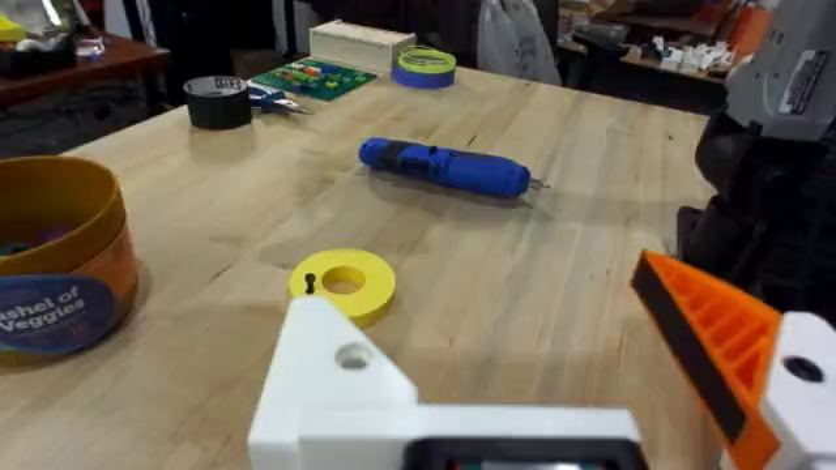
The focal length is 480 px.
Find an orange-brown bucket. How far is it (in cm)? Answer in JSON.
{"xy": [68, 263], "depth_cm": 30.1}
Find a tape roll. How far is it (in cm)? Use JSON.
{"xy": [344, 265], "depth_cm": 42.0}
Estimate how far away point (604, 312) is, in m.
0.417
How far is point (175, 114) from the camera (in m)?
0.698
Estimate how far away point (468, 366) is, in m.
0.359
